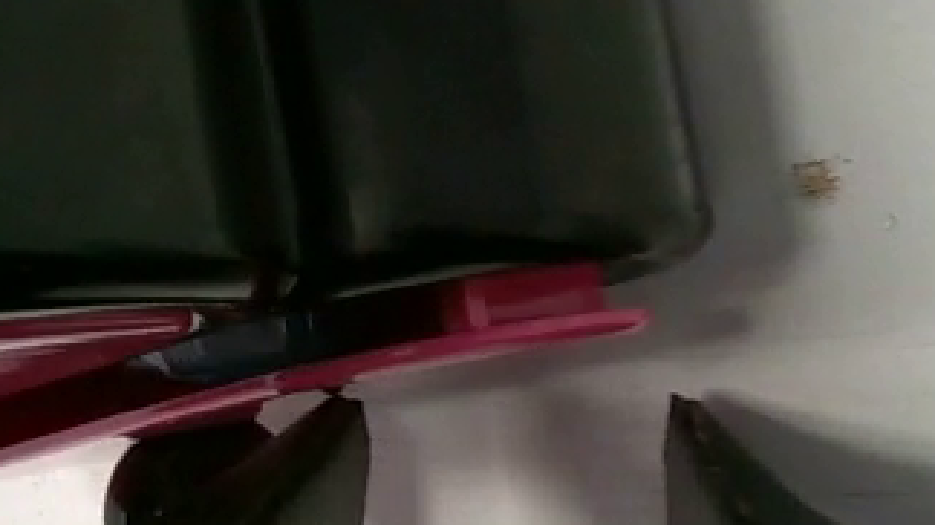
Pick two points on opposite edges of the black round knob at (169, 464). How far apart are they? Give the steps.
Real size ≈ 2.4 cm
Edge pixels: (104, 509), (228, 424)
Apparent size = √((228 - 104)² + (509 - 424)²) = 150 px
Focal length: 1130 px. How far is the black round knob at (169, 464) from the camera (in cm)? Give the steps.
Distance = focal length × real size / apparent size = 1130 × 2.4 / 150 = 18.1 cm
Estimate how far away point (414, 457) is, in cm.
19.5
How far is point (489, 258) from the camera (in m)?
0.106
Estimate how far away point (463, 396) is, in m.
0.185
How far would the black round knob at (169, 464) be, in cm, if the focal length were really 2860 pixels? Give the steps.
Distance = focal length × real size / apparent size = 2860 × 2.4 / 150 = 45.8 cm
